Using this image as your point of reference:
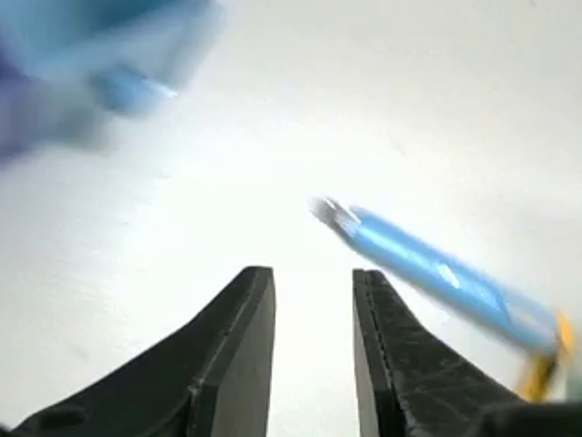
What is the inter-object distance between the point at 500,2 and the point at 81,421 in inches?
15.96

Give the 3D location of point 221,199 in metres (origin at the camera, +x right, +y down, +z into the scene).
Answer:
(-0.031, -0.009, 0.332)

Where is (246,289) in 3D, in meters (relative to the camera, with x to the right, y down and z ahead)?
(-0.008, 0.012, 0.128)

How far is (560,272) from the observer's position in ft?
1.272

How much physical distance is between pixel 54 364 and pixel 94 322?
2.2cm

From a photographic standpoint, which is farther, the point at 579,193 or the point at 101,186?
the point at 579,193

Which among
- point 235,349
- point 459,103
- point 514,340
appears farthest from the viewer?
point 459,103

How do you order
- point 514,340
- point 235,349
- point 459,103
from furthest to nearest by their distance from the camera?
point 459,103 → point 514,340 → point 235,349

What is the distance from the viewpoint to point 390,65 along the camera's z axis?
1.253 feet

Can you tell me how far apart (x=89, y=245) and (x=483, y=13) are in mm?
261

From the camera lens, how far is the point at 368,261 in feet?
1.146

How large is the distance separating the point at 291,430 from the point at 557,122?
0.237 m

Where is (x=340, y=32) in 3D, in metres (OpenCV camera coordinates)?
(0.026, -0.098, 0.376)

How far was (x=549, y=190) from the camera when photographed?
39.9cm

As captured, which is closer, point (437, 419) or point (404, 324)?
point (437, 419)

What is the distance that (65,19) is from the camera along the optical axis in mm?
323

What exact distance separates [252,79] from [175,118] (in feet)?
0.146

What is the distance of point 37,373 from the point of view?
28.9 centimetres

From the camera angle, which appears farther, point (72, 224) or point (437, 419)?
point (72, 224)

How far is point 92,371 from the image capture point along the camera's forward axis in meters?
0.296

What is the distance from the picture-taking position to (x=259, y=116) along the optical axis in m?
0.348

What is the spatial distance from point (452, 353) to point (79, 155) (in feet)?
0.820

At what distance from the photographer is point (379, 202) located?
36.0 cm
